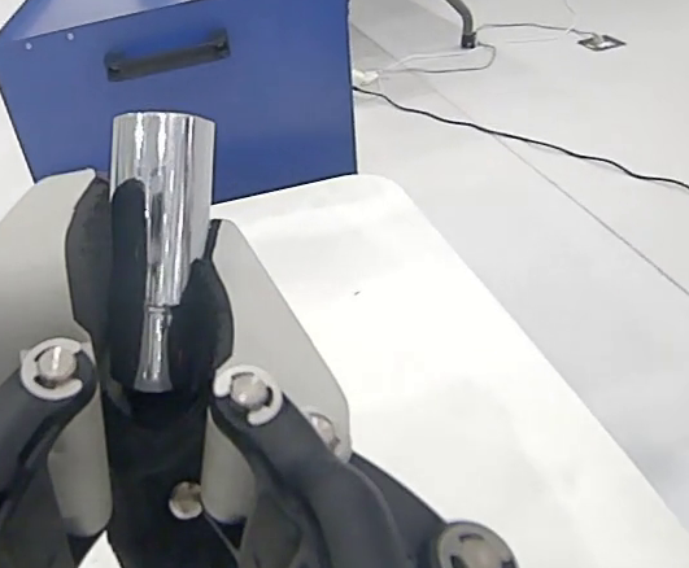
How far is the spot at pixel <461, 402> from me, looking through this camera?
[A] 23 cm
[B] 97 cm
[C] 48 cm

[C]

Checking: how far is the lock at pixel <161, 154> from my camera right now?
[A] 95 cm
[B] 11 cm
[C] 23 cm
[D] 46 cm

[B]

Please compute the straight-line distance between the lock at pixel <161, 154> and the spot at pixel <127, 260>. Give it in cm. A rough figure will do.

2 cm

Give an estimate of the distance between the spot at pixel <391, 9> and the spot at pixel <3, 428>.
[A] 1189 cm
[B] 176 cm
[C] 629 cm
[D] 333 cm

[D]

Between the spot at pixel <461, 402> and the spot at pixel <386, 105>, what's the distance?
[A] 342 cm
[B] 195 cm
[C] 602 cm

[B]

